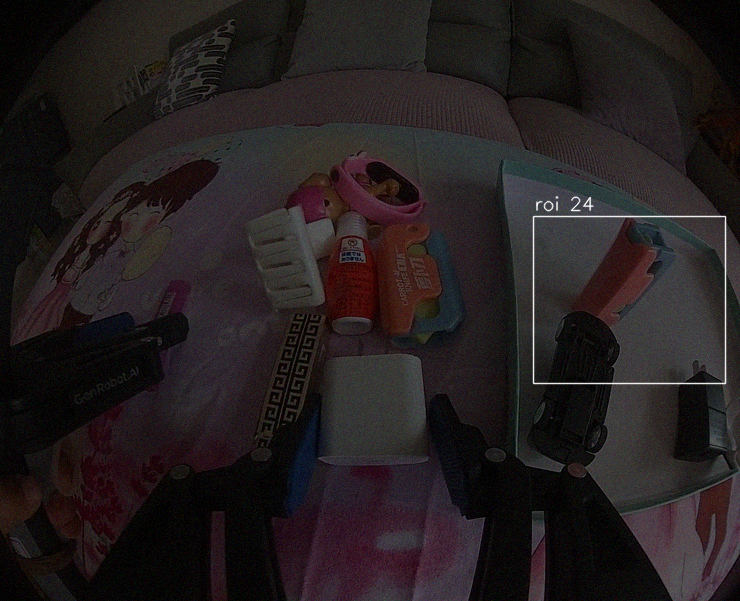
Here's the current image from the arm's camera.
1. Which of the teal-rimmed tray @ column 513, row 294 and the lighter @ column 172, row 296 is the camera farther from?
the lighter
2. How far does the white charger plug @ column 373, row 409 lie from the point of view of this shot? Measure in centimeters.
10.1 centimetres
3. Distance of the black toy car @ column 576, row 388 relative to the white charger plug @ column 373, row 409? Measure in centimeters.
8.5 centimetres
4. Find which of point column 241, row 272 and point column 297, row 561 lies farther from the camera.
point column 241, row 272
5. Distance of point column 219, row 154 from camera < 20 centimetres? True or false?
false
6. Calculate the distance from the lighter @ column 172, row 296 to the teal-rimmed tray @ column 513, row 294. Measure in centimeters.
21.5 centimetres
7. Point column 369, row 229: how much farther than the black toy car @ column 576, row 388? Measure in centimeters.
7.8 centimetres
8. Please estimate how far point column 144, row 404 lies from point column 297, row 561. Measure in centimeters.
12.7 centimetres
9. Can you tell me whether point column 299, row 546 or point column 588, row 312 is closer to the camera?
point column 299, row 546
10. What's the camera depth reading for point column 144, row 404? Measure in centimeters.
12.7 centimetres
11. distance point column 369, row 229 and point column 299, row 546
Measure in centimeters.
17.8 centimetres
